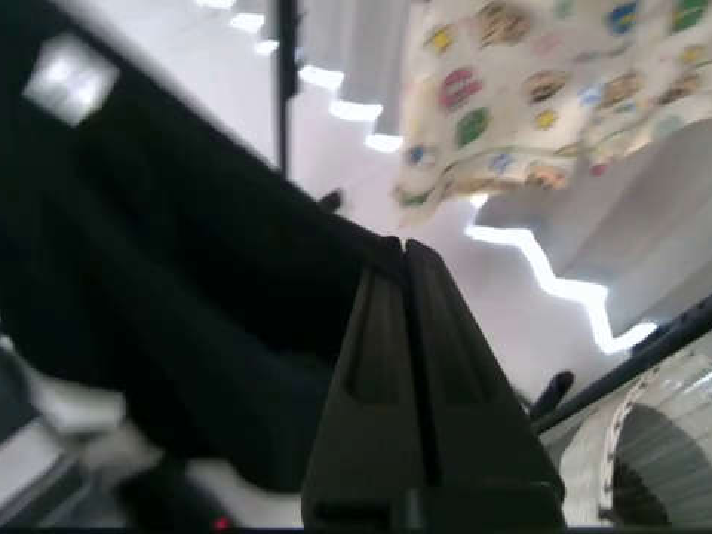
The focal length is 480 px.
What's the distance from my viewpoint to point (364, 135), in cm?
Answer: That's 148.6 centimetres.
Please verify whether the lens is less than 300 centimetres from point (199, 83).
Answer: Yep
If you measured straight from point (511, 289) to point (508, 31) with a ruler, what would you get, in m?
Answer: About 0.888 metres, straight-line.
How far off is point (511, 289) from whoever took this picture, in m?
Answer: Close to 1.248 metres.
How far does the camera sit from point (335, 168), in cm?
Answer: It's 140.2 centimetres away.
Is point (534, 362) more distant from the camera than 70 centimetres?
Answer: Yep
